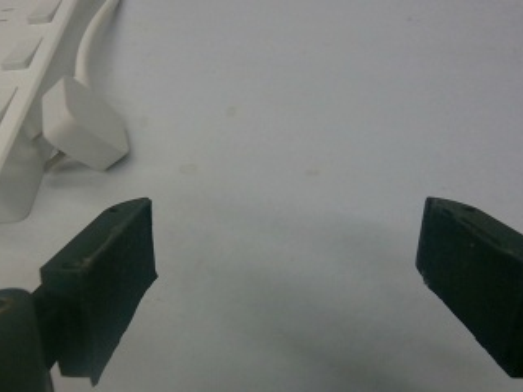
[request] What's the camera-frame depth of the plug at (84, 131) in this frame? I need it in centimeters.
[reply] 15.1
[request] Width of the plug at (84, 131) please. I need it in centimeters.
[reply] 4.3
